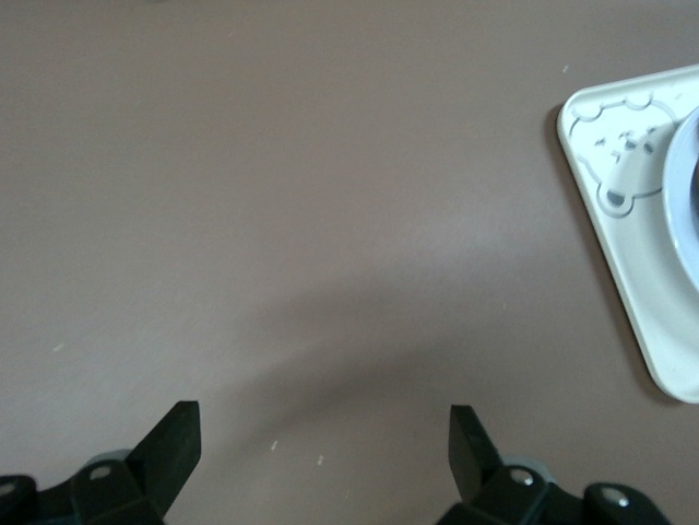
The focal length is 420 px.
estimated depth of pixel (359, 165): 32.2 cm.
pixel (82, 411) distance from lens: 26.0 cm.
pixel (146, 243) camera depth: 28.4 cm.
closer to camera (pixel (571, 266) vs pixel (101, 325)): Pixel (101, 325).
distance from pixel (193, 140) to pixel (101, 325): 14.1 cm.
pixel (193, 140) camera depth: 30.2 cm.
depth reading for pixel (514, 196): 34.2 cm.
